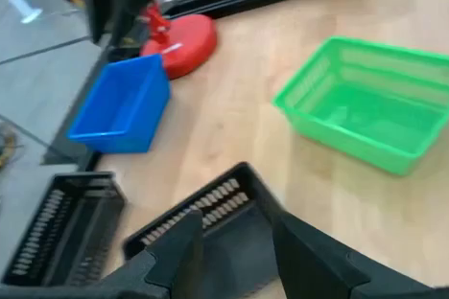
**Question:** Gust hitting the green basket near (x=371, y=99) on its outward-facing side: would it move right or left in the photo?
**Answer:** Left

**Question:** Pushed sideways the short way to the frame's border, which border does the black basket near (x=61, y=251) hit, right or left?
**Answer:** Left

